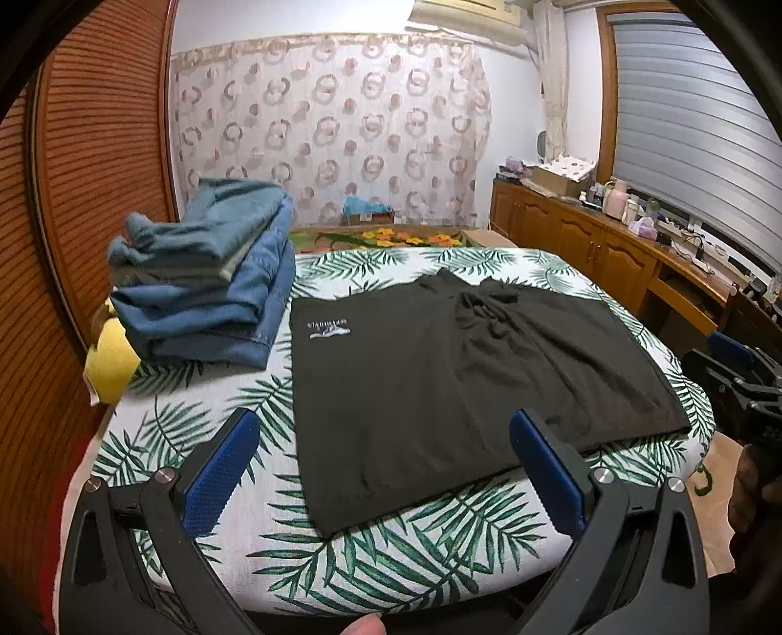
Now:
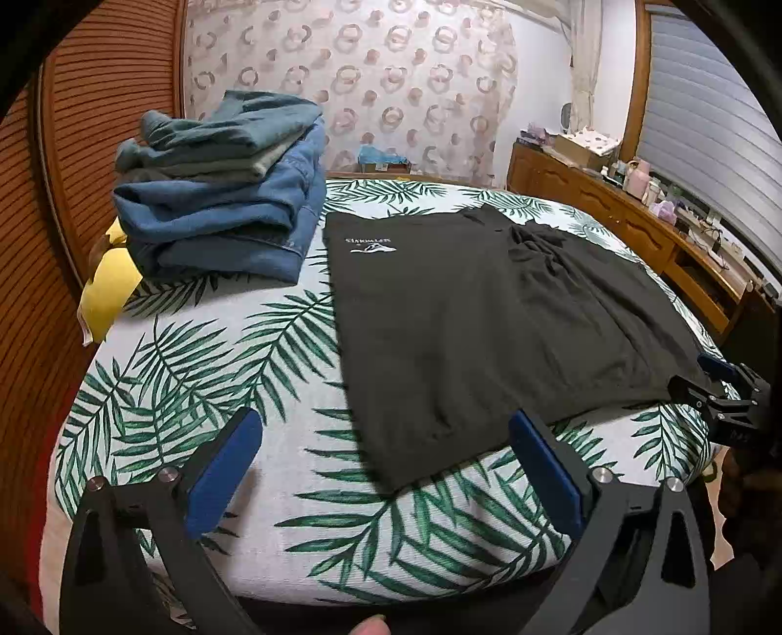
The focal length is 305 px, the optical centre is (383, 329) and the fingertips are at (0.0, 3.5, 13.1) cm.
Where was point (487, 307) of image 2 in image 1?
[422, 382]
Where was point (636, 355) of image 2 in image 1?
[577, 407]
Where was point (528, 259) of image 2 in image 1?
[471, 327]
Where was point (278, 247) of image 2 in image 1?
[248, 340]
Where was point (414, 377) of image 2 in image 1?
[350, 450]
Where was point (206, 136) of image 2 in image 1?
[180, 246]
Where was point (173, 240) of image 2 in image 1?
[162, 337]
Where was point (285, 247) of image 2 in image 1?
[253, 339]
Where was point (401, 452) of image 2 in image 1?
[332, 509]
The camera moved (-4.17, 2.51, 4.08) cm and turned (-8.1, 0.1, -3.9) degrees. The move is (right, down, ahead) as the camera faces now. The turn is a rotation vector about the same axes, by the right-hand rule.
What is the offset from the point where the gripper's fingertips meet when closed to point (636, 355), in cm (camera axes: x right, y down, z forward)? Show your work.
In image 1: (577, 407)
Lens distortion: too large to triangulate
Depth ≈ 17.6 cm
Right of the camera ≈ 19.9 cm
Down from the camera ≈ 2.1 cm
Offset = (right, down, depth) - fingertips = (19.9, 2.1, 17.6) - (0.0, 3.5, 13.1) = (19.9, -1.4, 4.5) cm
Would the fingertips close on that exact spot? no
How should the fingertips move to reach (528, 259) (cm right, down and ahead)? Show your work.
In image 1: (471, 327)
Lens distortion: too large to triangulate
Depth ≈ 24.6 cm
Right of the camera ≈ 13.1 cm
Down from the camera ≈ -6.3 cm
Offset = (right, down, depth) - fingertips = (13.1, -6.3, 24.6) - (0.0, 3.5, 13.1) = (13.1, -9.8, 11.5) cm
Would the fingertips close on that exact spot? no
